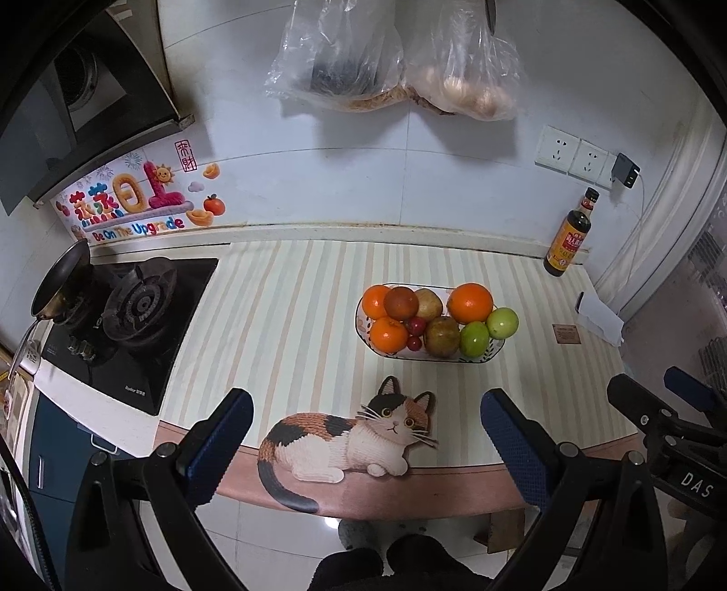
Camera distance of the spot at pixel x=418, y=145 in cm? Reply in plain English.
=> Estimated at 44.2 cm.
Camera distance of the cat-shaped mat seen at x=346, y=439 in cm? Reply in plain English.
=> Estimated at 38.9 cm.
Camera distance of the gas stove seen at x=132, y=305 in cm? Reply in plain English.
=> Estimated at 50.6 cm.
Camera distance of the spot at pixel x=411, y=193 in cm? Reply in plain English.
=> Estimated at 53.5 cm.
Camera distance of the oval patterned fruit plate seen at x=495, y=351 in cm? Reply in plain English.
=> Estimated at 44.1 cm.
